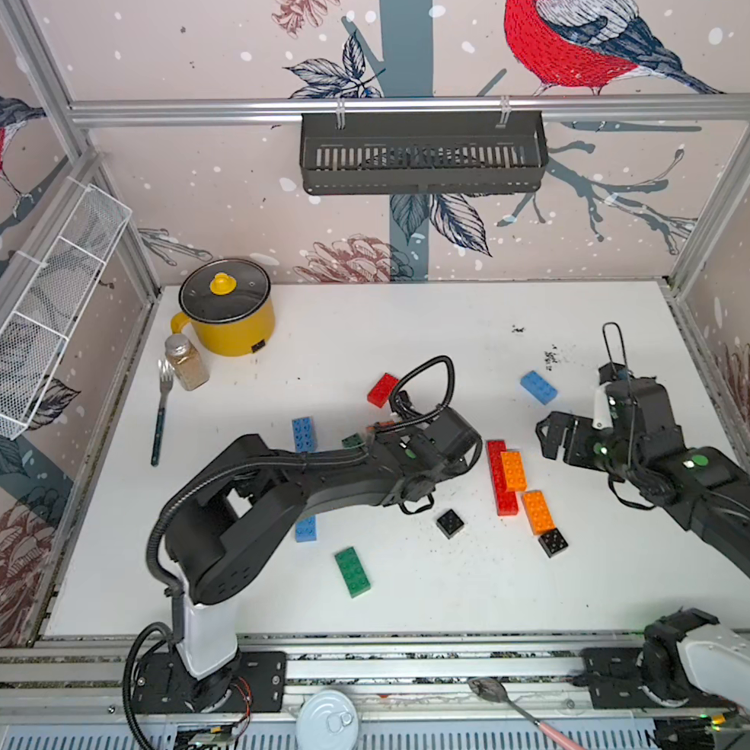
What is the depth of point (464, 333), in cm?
114.6
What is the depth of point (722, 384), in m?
1.11
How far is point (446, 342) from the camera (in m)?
1.12
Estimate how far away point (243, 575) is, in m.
0.49
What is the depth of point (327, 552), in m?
0.86
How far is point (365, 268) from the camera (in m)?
1.25
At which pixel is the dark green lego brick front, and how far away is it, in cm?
(356, 580), 82.2 cm
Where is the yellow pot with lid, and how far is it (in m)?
(226, 314), 1.017 m
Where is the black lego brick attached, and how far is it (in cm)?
(553, 541), 85.1 cm
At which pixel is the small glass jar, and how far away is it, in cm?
(189, 368), 101.6 cm
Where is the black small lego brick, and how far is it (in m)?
(449, 521), 0.870 m
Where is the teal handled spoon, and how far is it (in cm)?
(165, 372), 107.5 cm
